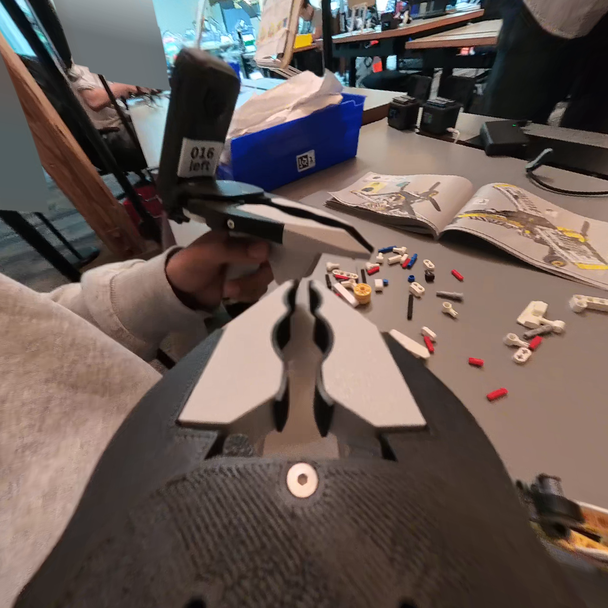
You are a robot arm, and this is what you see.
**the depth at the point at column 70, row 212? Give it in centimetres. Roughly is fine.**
248

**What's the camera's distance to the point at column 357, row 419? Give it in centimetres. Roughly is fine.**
7

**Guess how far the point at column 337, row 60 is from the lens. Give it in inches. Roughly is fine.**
138

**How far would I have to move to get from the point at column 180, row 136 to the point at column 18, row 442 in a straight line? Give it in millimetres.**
215

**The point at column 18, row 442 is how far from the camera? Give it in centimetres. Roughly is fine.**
14

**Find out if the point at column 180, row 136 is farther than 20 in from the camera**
no

